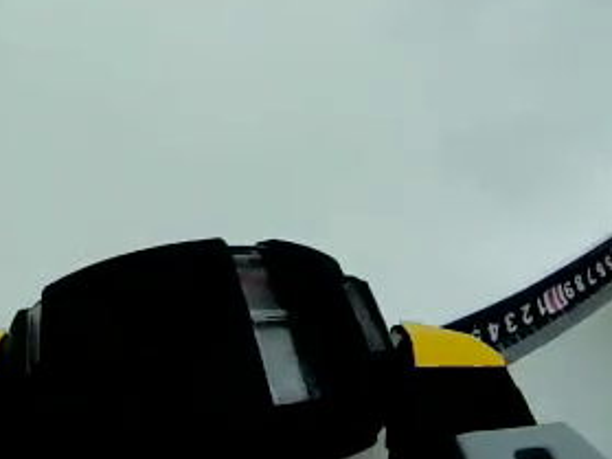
how far away is the blade @ 562,290 from the camera in this shot
Give it in inches. Digits only.
Answer:
7.3
Quick one: depth of the black tape measure case @ 196,381? Give it in inches. Digits only.
Answer:
2.7
Give me the depth of the spot at 248,207. Give it in inches. Digits only.
Answer:
7.9
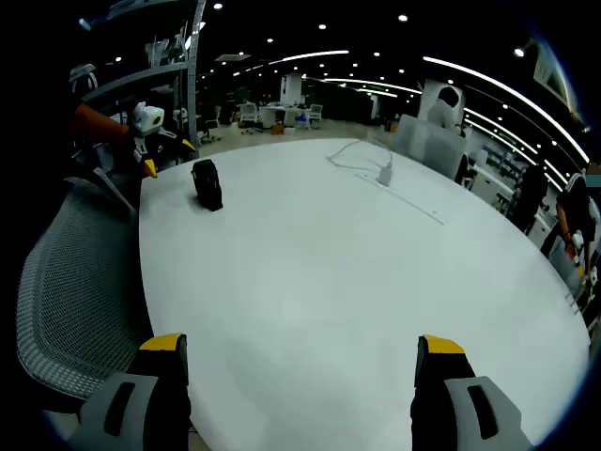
how far away is the spot at 281,152 from the camera in this shot
Give it in inches. Digits only.
Answer:
25.7
Quick one: depth of the tape measure @ 207,183? Give it in inches. Digits only.
Answer:
13.4
Give me the depth of the spot at 281,119. Give it in inches. Digits only.
Answer:
151.4
